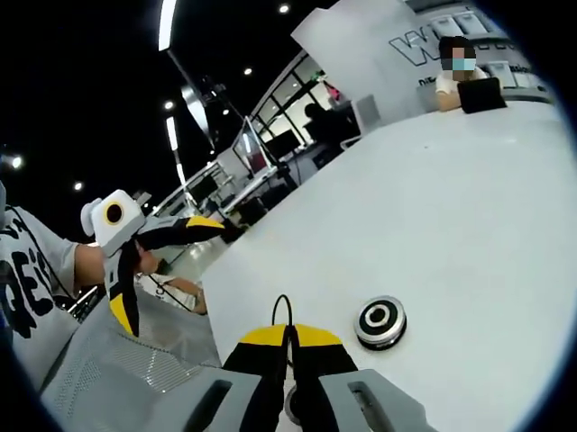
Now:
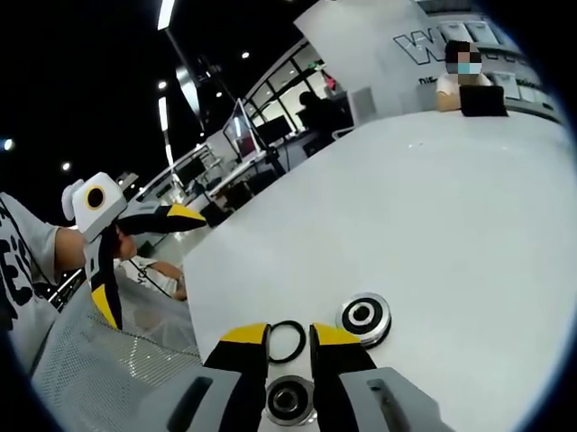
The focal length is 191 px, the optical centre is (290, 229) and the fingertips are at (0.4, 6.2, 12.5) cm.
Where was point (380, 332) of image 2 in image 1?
[396, 333]
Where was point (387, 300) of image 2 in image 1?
[401, 301]
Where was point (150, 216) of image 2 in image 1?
[169, 229]
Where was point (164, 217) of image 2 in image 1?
[183, 228]
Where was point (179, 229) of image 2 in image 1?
[200, 239]
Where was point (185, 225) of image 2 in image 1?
[205, 235]
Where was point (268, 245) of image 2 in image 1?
[285, 256]
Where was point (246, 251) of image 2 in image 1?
[264, 263]
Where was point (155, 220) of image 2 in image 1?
[174, 232]
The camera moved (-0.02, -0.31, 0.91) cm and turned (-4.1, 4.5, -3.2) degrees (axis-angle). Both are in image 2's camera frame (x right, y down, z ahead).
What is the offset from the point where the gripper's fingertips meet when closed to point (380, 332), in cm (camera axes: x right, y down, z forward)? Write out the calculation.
Same point in image 1: (396, 333)
Lens distortion: too large to triangulate
Depth: about 10.9 cm
Right of the camera: about 6.3 cm
Down from the camera: about 7.2 cm
From the fingertips = (right, down, depth) - fingertips = (6.3, 7.2, 10.9) - (0.4, 6.2, 12.5) = (5.9, 1.0, -1.6) cm
Is that point where the fingertips would close? no
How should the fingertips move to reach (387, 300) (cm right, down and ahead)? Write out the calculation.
Same point in image 1: (401, 301)
Lens distortion: too large to triangulate
Depth: about 14.1 cm
Right of the camera: about 8.3 cm
Down from the camera: about 6.0 cm
From the fingertips = (right, down, depth) - fingertips = (8.3, 6.0, 14.1) - (0.4, 6.2, 12.5) = (7.9, -0.2, 1.6) cm
Is that point where the fingertips would close? no
